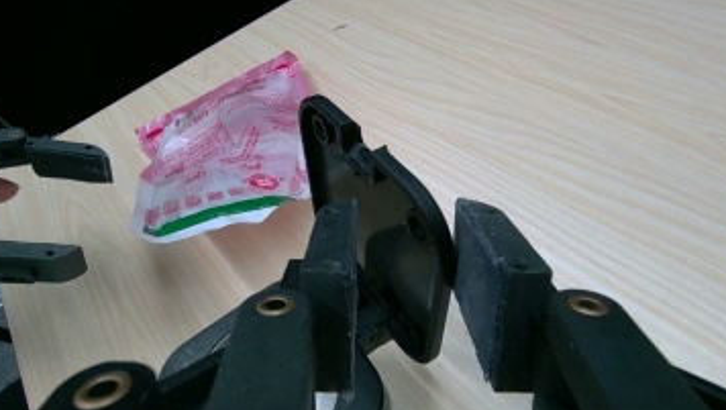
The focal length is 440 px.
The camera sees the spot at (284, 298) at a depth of 7.2 centimeters.
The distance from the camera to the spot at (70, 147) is 24.7 centimeters.
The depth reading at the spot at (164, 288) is 30.2 centimeters.
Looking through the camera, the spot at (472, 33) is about 41.6 centimeters away.
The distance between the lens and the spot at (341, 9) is 49.8 centimeters.
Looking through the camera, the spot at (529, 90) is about 35.1 centimeters away.
